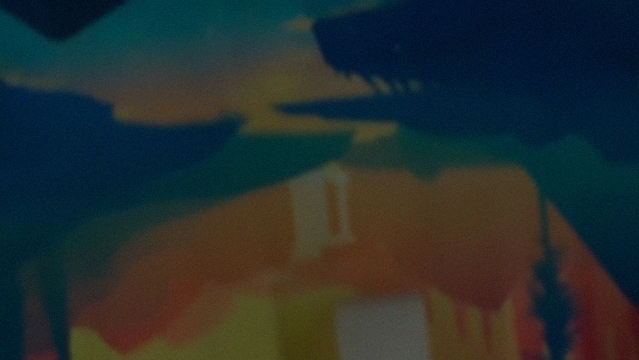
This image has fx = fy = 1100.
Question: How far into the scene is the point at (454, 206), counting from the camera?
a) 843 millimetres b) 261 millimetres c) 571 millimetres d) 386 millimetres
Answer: d) 386 millimetres

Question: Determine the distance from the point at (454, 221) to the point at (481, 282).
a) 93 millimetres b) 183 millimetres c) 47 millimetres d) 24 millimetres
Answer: d) 24 millimetres

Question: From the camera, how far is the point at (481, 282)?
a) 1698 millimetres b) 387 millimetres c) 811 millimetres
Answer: b) 387 millimetres

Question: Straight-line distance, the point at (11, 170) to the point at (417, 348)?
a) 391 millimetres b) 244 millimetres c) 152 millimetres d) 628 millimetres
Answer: c) 152 millimetres

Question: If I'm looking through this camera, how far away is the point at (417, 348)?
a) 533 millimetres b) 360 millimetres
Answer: b) 360 millimetres

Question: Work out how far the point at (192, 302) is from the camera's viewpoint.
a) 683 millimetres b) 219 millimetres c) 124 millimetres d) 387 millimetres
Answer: d) 387 millimetres

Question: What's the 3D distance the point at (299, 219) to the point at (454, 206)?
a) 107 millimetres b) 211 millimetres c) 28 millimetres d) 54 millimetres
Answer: d) 54 millimetres

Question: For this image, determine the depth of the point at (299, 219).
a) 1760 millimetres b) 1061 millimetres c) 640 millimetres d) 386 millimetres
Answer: d) 386 millimetres

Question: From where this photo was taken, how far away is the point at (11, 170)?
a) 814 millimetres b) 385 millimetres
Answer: b) 385 millimetres

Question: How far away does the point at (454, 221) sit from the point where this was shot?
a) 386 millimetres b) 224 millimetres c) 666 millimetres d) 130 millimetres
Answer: a) 386 millimetres

